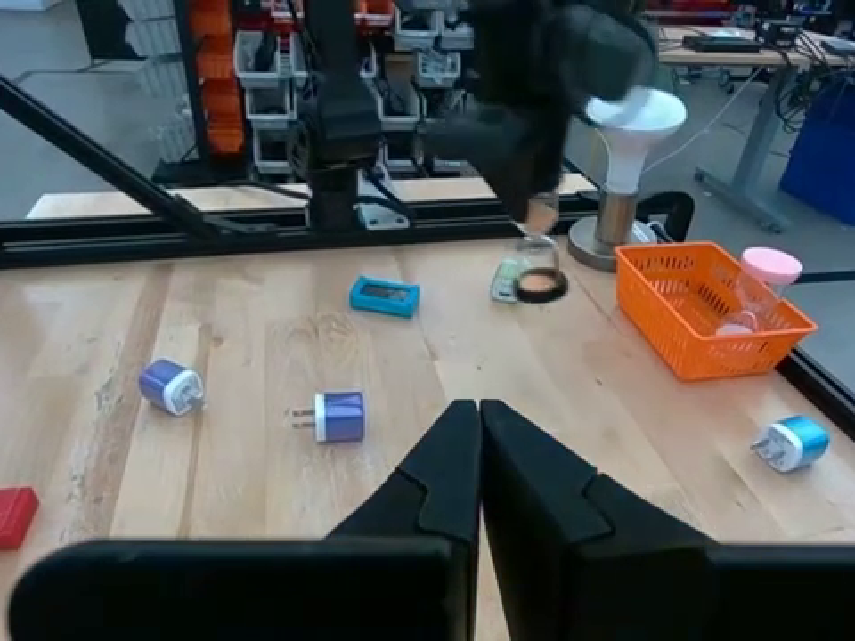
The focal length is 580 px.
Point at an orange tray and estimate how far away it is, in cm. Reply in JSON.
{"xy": [695, 266], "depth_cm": 57.8}
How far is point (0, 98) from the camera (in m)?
0.51
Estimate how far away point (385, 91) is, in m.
2.11
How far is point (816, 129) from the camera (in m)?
2.79
